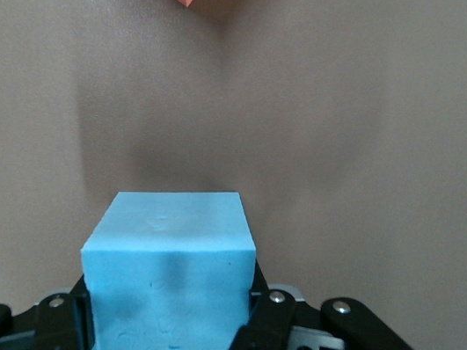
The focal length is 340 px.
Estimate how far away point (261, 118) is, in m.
0.17
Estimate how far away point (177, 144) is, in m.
0.17
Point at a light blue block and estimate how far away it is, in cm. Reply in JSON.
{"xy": [170, 257], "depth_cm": 11.4}
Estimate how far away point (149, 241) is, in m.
0.12
